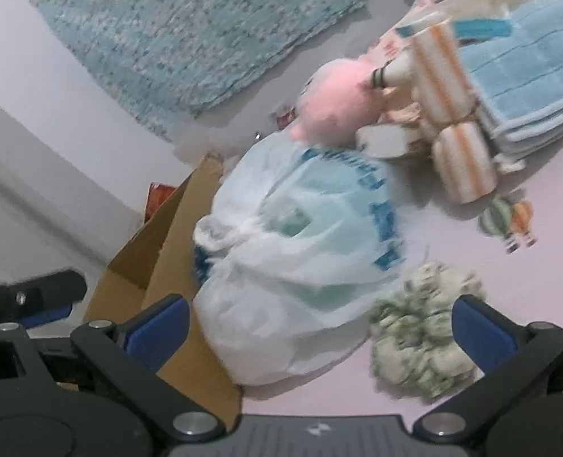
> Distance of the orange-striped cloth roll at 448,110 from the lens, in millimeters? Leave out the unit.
275
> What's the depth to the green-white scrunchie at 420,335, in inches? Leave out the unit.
9.7
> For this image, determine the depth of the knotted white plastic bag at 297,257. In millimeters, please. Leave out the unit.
303
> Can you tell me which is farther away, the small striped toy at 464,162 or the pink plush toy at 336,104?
pink plush toy
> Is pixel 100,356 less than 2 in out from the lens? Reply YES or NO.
NO
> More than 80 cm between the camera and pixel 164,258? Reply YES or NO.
NO
